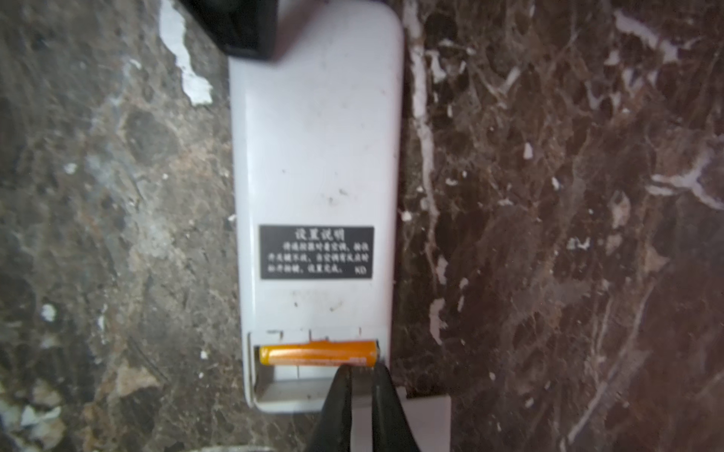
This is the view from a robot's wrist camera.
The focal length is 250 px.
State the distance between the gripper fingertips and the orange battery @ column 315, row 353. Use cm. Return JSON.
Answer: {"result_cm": 1.9}
